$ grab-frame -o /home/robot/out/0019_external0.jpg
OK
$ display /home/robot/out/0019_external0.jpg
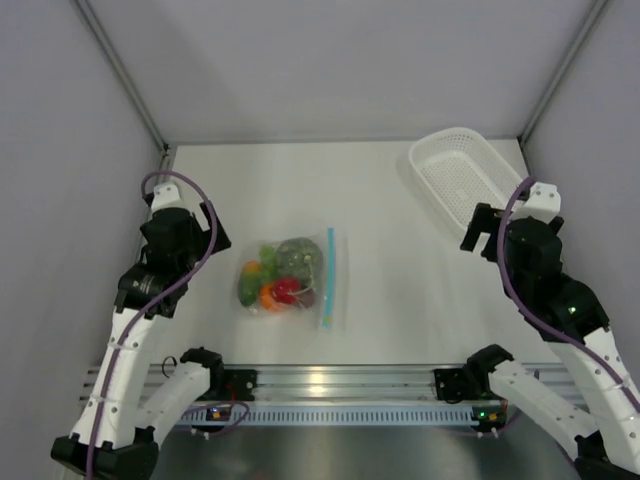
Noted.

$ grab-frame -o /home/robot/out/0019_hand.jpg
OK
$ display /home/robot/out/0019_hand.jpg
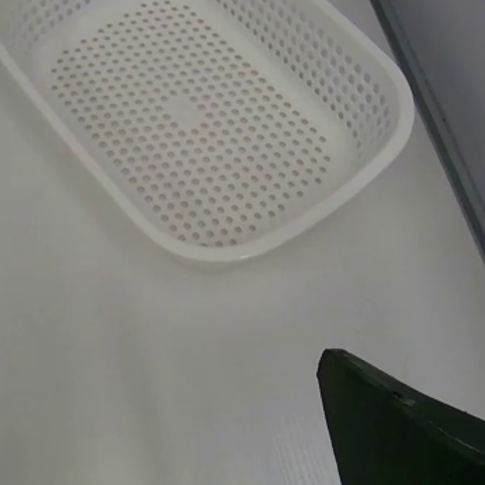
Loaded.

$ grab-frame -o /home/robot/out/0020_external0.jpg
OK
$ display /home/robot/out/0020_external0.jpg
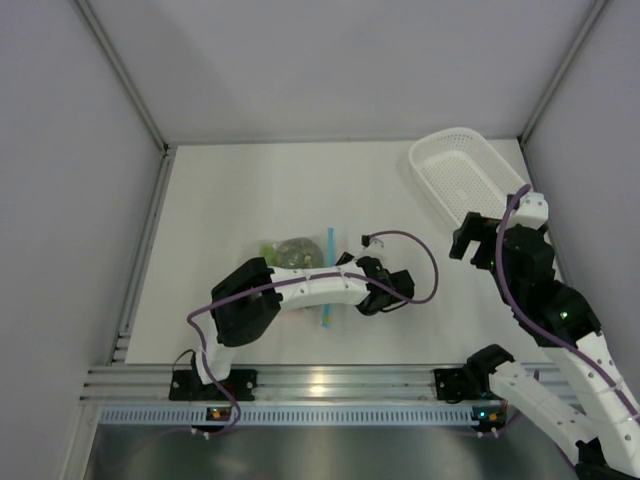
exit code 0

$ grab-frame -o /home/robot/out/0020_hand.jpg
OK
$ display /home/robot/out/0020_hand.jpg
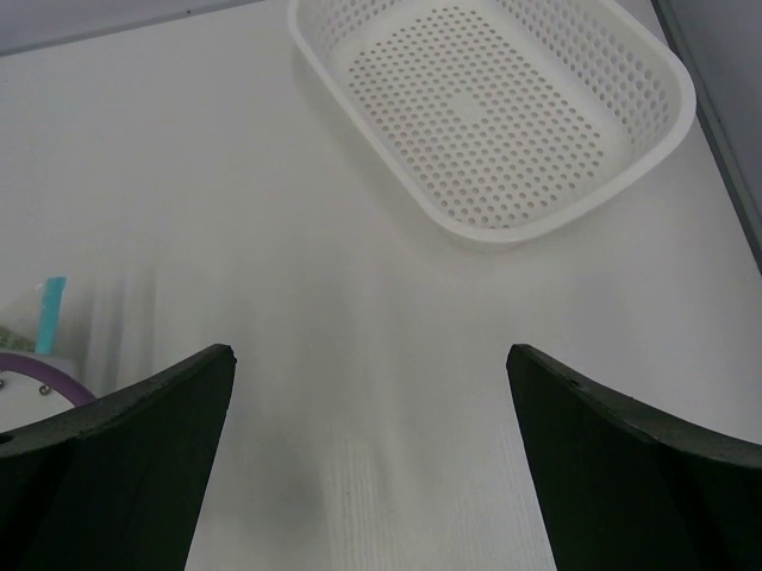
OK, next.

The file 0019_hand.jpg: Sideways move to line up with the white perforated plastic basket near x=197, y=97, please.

3.2 cm to the right

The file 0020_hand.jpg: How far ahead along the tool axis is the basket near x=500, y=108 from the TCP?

36.0 cm

